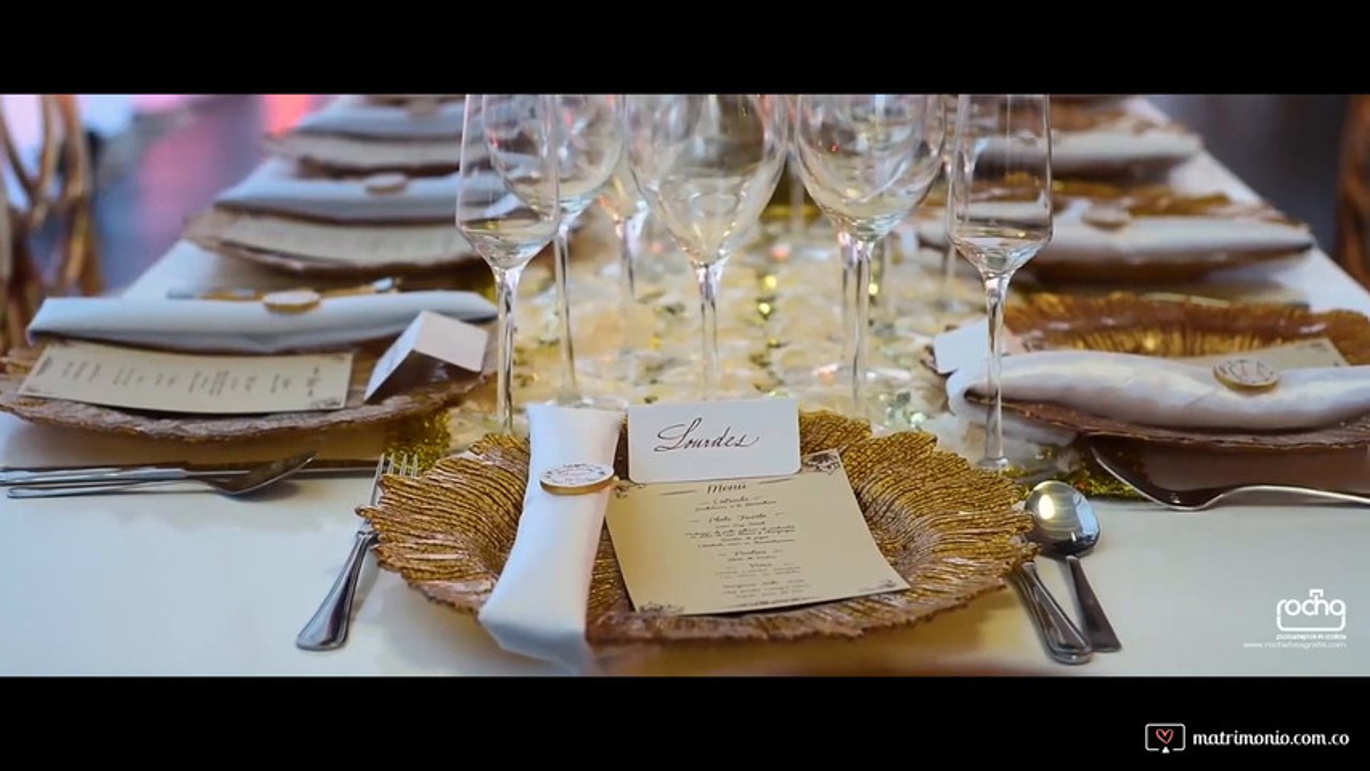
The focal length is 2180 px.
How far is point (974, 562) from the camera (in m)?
1.030
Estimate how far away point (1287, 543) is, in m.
1.108
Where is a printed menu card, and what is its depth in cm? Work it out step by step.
Position in the image: (190, 379)
Edge pixels: (29, 373), (347, 383)
Size in pixels = √((347 − 29)² + (383 − 373)²) = 318 px
Real size ≈ 18.6 cm
Distance from the camera = focal length × real size / size in pixels = 2180 × 18.6 / 318 = 127.5 cm
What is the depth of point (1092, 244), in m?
1.498
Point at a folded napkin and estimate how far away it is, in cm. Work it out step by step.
Position in the image: (248, 320)
Edge pixels: (29, 326), (492, 314)
Size in pixels = √((492 − 29)² + (326 − 314)²) = 463 px
Real size ≈ 28.4 cm
Distance from the camera = focal length × real size / size in pixels = 2180 × 28.4 / 463 = 133.7 cm
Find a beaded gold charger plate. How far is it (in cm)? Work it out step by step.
Position in the image: (884, 476)
Edge pixels: (383, 538), (1028, 529)
Size in pixels = √((1028 − 383)² + (538 − 529)²) = 645 px
Real size ≈ 31.6 cm
Distance from the camera = focal length × real size / size in pixels = 2180 × 31.6 / 645 = 106.8 cm
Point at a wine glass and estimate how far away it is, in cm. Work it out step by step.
Position in the image: (1001, 212)
Edge pixels: (991, 466), (1004, 97)
Size in pixels = √((1004 − 991)² + (466 − 97)²) = 369 px
Real size ≈ 19.7 cm
Distance from the camera = focal length × real size / size in pixels = 2180 × 19.7 / 369 = 116.4 cm
